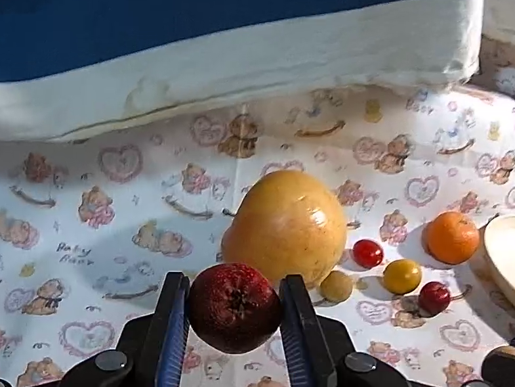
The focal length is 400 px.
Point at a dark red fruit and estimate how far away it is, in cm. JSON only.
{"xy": [235, 315], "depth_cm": 10.6}
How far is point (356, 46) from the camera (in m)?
0.211
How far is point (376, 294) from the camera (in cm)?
28.9
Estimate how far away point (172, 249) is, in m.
0.320
